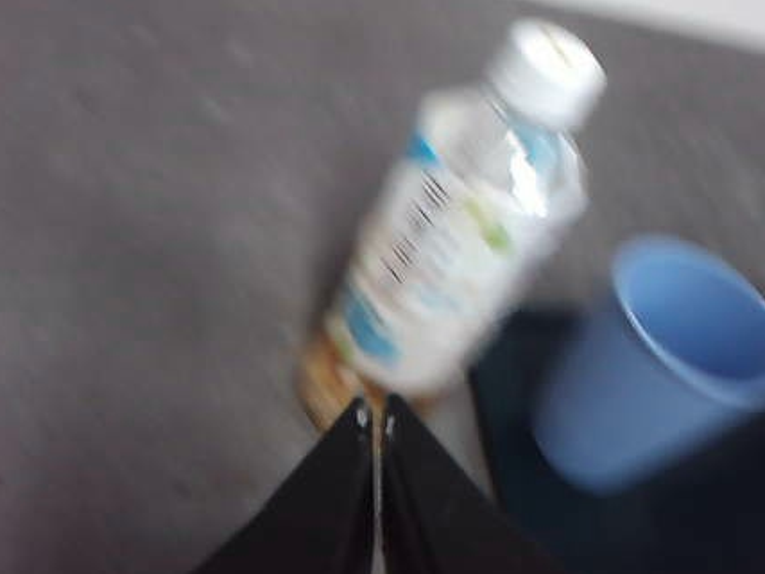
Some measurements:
gripper tip distance to the bottle at (484, 191):
15.6 centimetres
